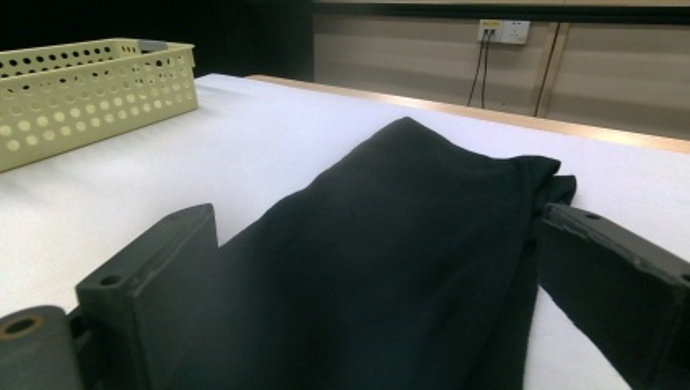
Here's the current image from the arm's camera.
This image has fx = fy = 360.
The range offset of the basket seen at (x=88, y=90) beyond the cloth seen at (x=407, y=212) is 0.13 m.
The range from the camera to the surface at (x=578, y=236) is 0.08 m.
The segment joining the basket seen at (x=88, y=90) and the cloth seen at (x=407, y=212) has a length of 0.37 m.
The estimated distance from the surface at (x=578, y=236) to the surface at (x=80, y=277) is 0.26 m.
The estimated depth of the surface at (x=375, y=329) from the camera is 0.17 m.
The distance between the lens and the surface at (x=379, y=54) is 1.65 m.
Measured point to point, the surface at (x=567, y=233) and the surface at (x=375, y=329) are 0.12 m apart.
